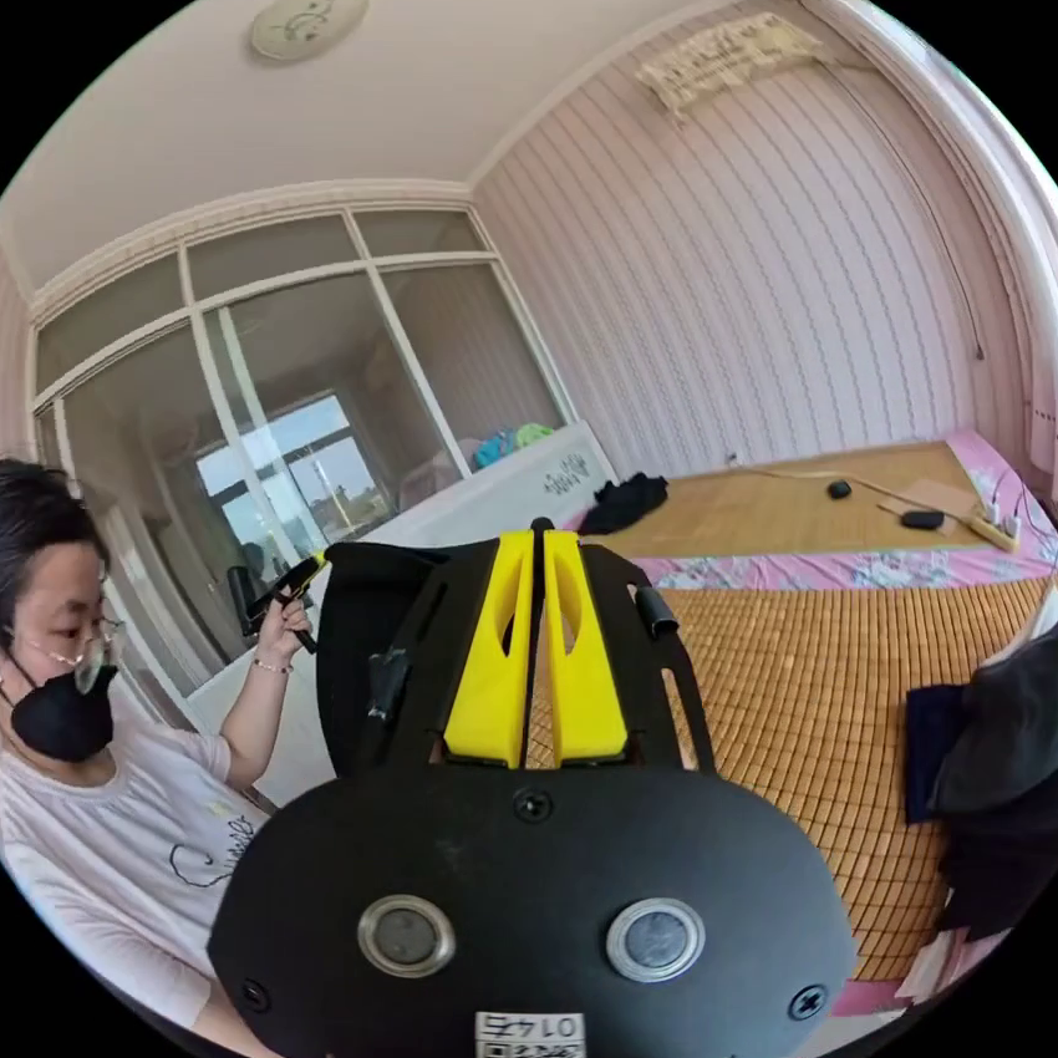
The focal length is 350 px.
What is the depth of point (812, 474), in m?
1.212
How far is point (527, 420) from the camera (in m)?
2.155
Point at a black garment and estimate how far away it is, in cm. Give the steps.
Location: (617, 508)
Opposite edges: (586, 514), (666, 490)
Apparent size = √((666 − 586)² + (514 − 490)²) = 84 px
Real size ≈ 45.4 cm
Depth = focal length × real size ÷ apparent size = 350 × 45.4 ÷ 84 = 189.2 cm
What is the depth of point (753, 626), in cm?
73.5
